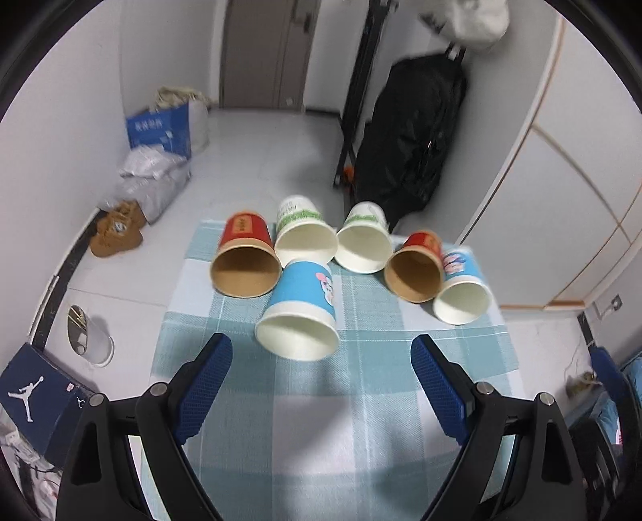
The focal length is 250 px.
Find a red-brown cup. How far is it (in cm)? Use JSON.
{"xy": [246, 266], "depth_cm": 27.6}
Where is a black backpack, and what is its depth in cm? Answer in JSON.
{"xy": [409, 134], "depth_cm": 43.2}
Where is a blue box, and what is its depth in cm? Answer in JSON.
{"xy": [165, 127], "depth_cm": 88.7}
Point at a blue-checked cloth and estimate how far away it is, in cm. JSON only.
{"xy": [342, 437], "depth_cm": 18.4}
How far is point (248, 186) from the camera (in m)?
1.137
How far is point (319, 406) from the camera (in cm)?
20.0
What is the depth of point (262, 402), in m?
0.194
